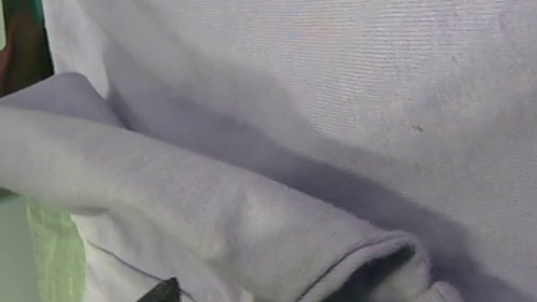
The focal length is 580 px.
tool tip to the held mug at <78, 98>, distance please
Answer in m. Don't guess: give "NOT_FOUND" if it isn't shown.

NOT_FOUND

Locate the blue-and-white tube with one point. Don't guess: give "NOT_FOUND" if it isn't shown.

NOT_FOUND

